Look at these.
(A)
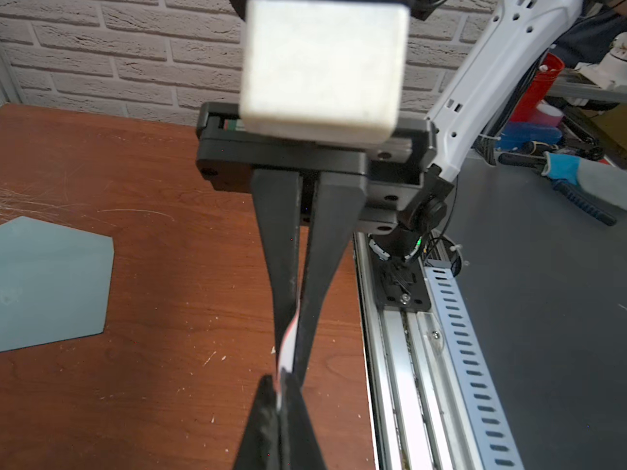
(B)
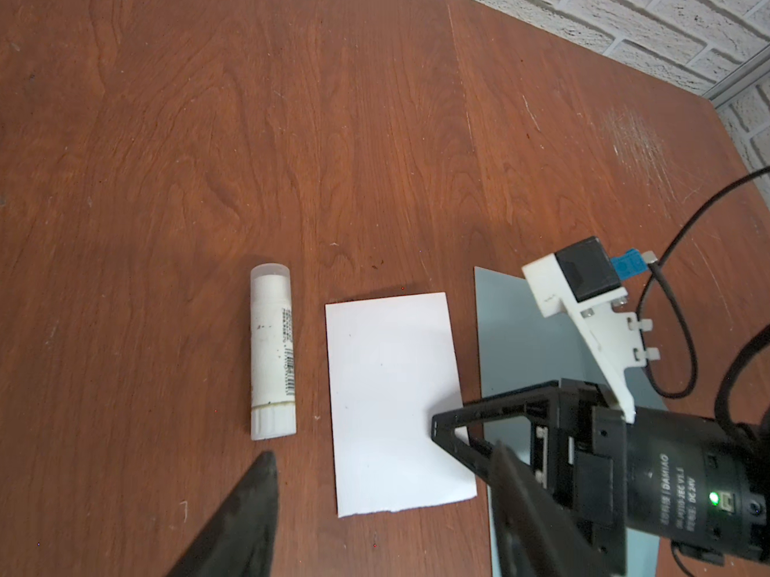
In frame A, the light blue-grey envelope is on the left.
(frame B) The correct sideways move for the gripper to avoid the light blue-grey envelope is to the left.
